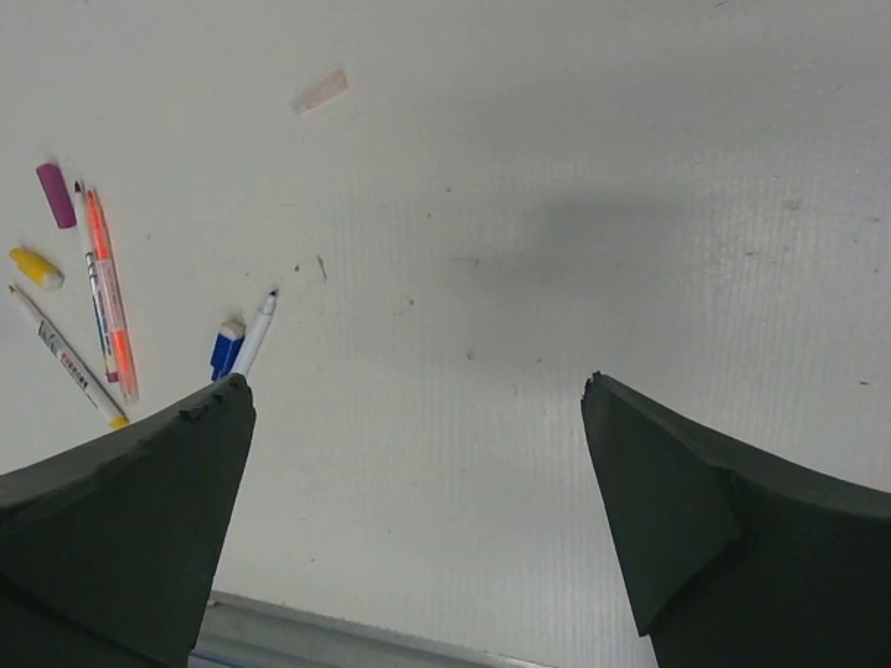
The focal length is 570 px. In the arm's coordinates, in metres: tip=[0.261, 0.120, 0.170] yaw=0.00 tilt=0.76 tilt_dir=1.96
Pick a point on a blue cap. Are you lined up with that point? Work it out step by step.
Blue cap: pixel (225, 348)
Going straight down, the gripper lands at: (522, 300)
Error right in the picture ≈ -0.177 m
Error up in the picture ≈ -0.039 m
Picture right, in the arm's axes = (cos(yaw), sin(yaw)) = (cos(0.00), sin(0.00)) = (1.000, 0.000)
Picture up, in the arm's axes = (-sin(yaw), cos(yaw)) = (0.000, 1.000)
Move = error right × picture right + error up × picture up = -0.177 × (1.000, 0.000) + (-0.039) × (0.000, 1.000) = (-0.177, -0.039) m
Target = tip + move = (0.261, 0.120) + (-0.177, -0.039) = (0.084, 0.081) m
Distance to move = √((-0.177)² + (-0.039)²) = 0.181 m
Lined up (within 0.02 m)? 0.181 ≥ 0.02, so no
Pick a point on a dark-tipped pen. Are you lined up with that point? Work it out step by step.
Dark-tipped pen: pixel (259, 331)
Going straight down, the gripper lands at: (522, 300)
Error right in the picture ≈ -0.157 m
Error up in the picture ≈ -0.028 m
Picture right, in the arm's axes = (cos(yaw), sin(yaw)) = (cos(0.00), sin(0.00)) = (1.000, 0.000)
Picture up, in the arm's axes = (-sin(yaw), cos(yaw)) = (0.000, 1.000)
Move = error right × picture right + error up × picture up = -0.157 × (1.000, 0.000) + (-0.028) × (0.000, 1.000) = (-0.157, -0.028) m
Target = tip + move = (0.261, 0.120) + (-0.157, -0.028) = (0.104, 0.092) m
Distance to move = √((-0.157)² + (-0.028)²) = 0.159 m
Lined up (within 0.02 m)? 0.159 ≥ 0.02, so no
